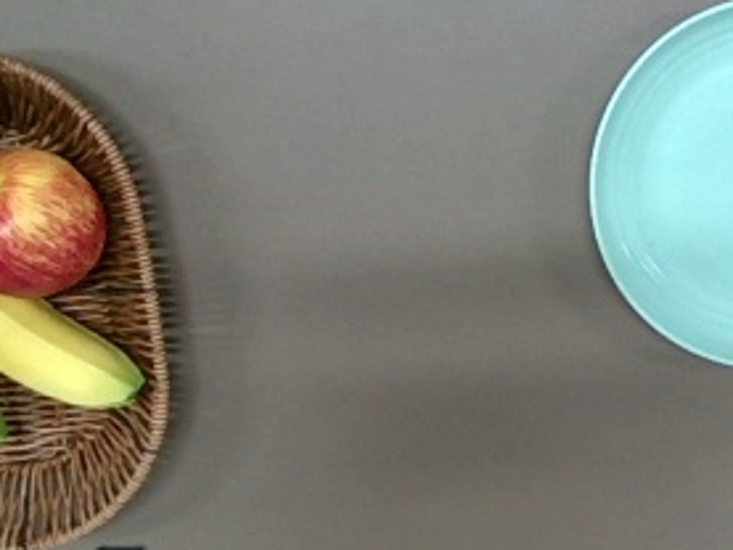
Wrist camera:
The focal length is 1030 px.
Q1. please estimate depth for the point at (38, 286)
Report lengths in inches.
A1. 21.5 in

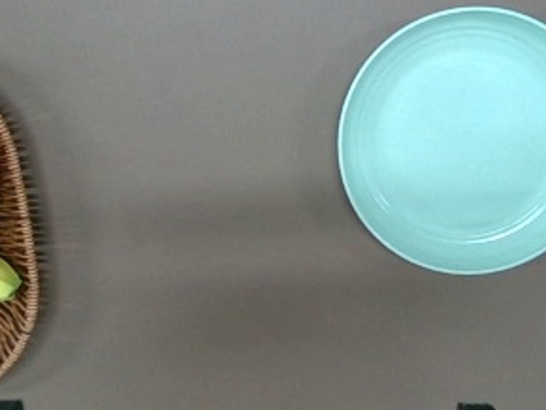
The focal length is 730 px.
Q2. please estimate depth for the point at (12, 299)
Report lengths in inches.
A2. 22.7 in

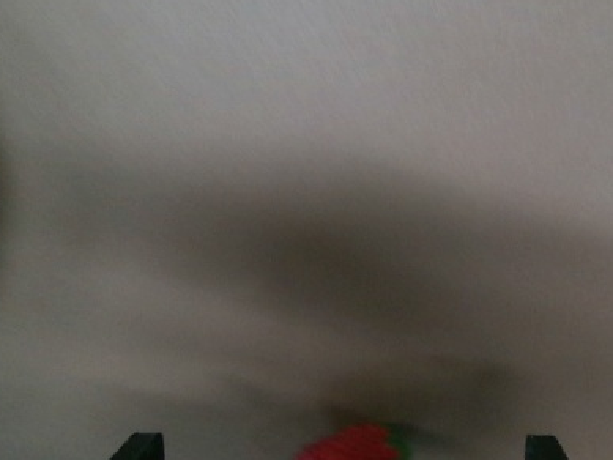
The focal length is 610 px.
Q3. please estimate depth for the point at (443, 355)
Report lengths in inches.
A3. 8.6 in

